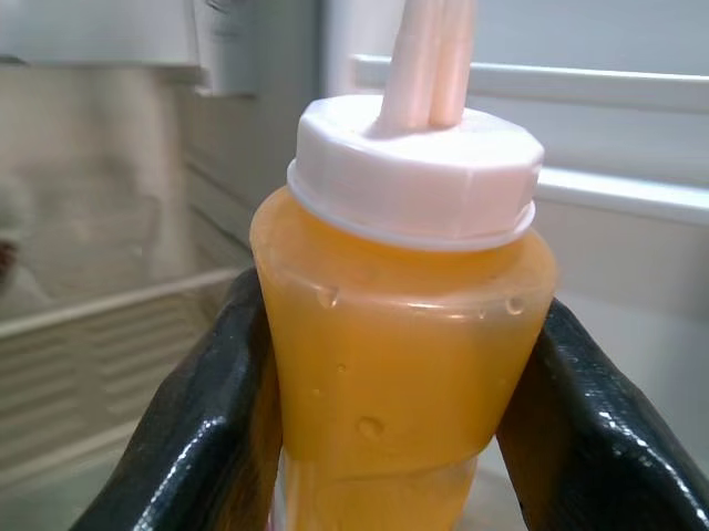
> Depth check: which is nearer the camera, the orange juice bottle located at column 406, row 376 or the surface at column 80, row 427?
orange juice bottle located at column 406, row 376
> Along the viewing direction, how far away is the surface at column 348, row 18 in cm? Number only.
21.7
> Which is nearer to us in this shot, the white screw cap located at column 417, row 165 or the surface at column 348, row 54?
white screw cap located at column 417, row 165
